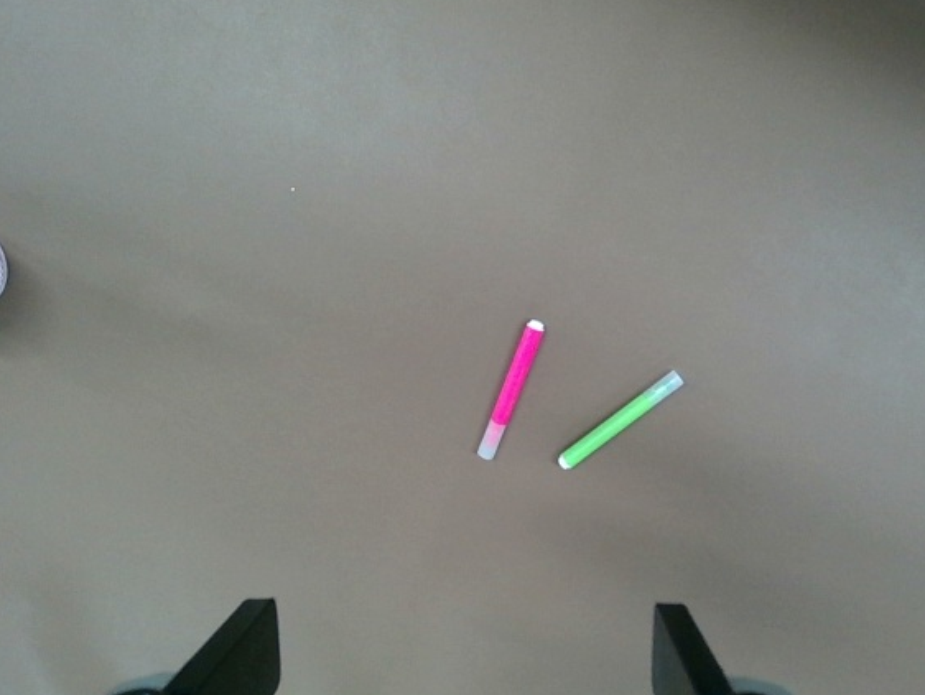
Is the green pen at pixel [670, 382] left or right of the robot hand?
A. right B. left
A
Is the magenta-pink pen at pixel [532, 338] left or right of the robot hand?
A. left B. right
B
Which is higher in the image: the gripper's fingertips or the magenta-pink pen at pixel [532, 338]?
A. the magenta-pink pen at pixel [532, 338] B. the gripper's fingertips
A
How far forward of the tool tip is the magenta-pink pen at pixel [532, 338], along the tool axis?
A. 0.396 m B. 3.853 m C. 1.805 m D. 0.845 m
A
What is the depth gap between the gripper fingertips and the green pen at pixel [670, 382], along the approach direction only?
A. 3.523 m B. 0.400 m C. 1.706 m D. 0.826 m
B
